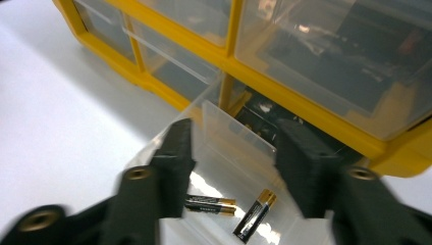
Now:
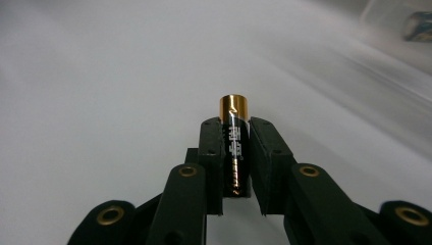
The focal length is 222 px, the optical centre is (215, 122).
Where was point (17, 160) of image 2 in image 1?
out of view
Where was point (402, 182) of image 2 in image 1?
out of view
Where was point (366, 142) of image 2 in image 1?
out of view
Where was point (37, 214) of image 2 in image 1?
out of view
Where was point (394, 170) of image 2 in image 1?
out of view
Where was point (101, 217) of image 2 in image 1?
on the gripper
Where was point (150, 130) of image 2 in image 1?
out of view
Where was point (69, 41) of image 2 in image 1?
out of view
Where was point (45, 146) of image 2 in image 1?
out of view
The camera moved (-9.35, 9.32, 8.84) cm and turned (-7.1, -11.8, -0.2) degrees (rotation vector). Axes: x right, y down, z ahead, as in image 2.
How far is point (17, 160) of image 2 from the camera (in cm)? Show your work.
Same point in image 1: out of view, so can't triangulate
Depth ≈ 14.3 cm
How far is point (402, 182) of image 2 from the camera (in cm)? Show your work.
Same point in image 1: out of view, so can't triangulate
Depth ≈ 11.0 cm
